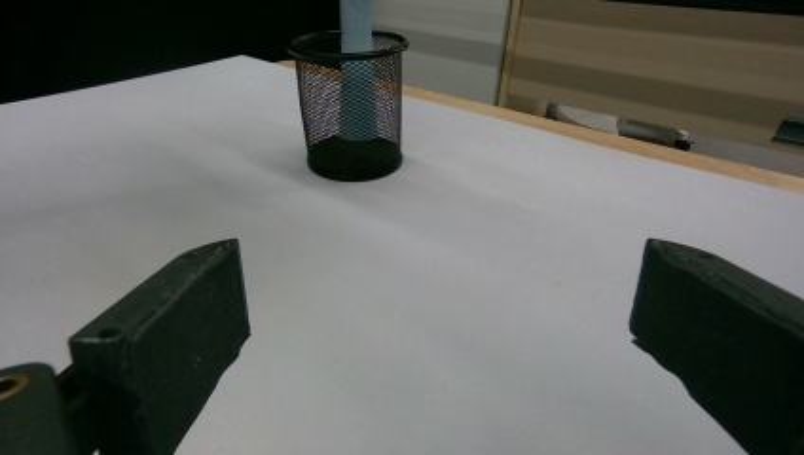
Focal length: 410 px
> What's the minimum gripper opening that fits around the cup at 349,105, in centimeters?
7.6 centimeters
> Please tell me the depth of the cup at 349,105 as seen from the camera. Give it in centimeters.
29.9 centimeters
